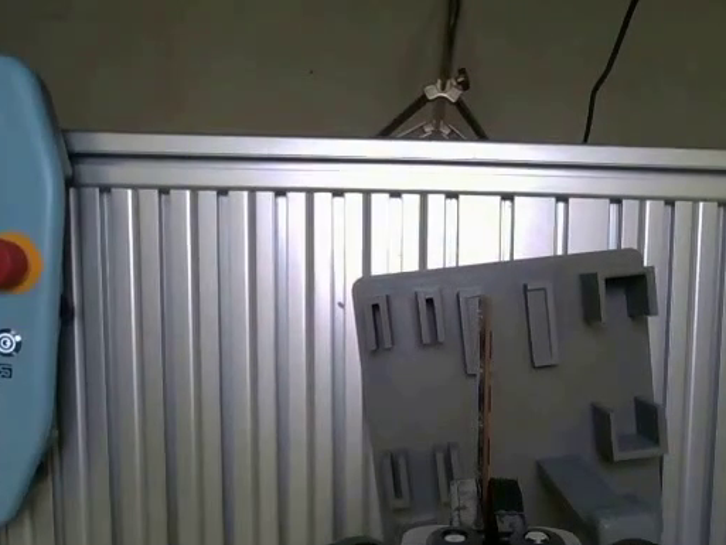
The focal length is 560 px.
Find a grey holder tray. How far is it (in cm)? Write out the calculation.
Pixel: (580, 428)
Opposite edges: (366, 424), (652, 395)
Apparent span = sqrt((652 - 366)**2 + (424 - 395)**2) = 287 px
Real span ~ 20.7 cm
Depth = focal length * real span / apparent span = 560 * 20.7 / 287 = 40.4 cm
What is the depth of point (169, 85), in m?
1.09
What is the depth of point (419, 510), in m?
0.40
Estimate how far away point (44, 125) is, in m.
0.34
